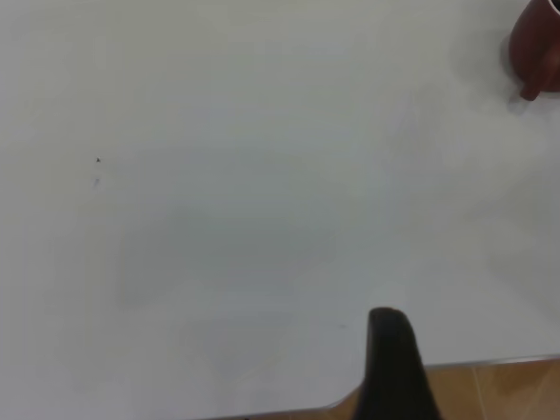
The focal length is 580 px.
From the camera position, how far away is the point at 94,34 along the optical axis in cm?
60.8

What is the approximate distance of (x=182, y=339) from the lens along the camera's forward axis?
1.556 feet

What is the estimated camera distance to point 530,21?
53.3cm

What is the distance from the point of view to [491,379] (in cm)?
135.8

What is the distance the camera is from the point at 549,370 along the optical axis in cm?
136.5

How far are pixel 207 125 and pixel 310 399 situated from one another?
0.270 meters

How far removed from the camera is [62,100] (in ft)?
1.879

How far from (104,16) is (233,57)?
0.145 m

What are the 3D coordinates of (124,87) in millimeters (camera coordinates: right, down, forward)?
(-152, -120, 580)

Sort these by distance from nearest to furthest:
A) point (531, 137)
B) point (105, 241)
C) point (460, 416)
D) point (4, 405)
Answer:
point (4, 405) < point (105, 241) < point (531, 137) < point (460, 416)

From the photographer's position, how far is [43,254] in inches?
19.88

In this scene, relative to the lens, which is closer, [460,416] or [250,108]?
[250,108]

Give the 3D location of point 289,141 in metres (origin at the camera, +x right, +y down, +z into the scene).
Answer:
(0.009, -0.065, 0.555)

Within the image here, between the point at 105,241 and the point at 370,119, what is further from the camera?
the point at 370,119

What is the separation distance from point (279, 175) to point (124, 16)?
24.7 centimetres

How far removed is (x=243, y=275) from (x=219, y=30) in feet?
0.890

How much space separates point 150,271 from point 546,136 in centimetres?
39.0

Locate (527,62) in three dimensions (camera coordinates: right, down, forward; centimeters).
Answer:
(23.4, -14.0, 55.4)

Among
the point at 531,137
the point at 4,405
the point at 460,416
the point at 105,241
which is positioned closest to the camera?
the point at 4,405

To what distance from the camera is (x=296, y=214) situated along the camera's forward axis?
1.713 feet

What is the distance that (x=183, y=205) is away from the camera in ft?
1.725

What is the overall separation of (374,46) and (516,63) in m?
0.140

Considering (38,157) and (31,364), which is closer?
(31,364)
